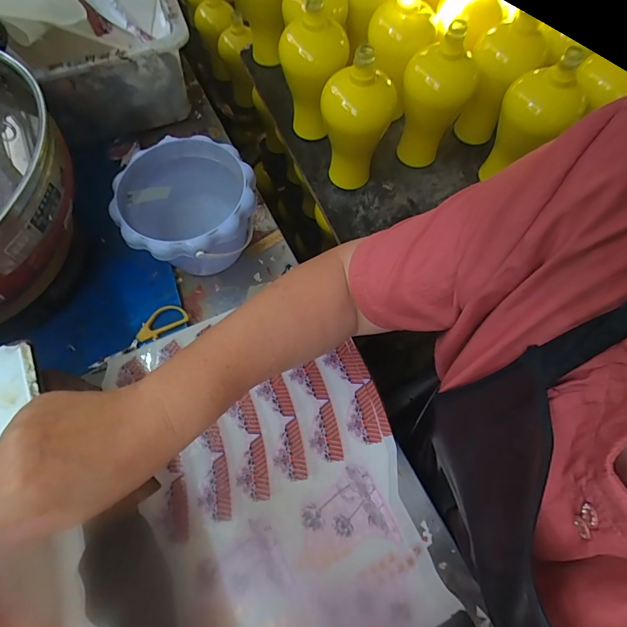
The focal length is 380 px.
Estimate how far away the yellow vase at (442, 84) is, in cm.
59.3
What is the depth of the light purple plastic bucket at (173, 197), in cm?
47.4
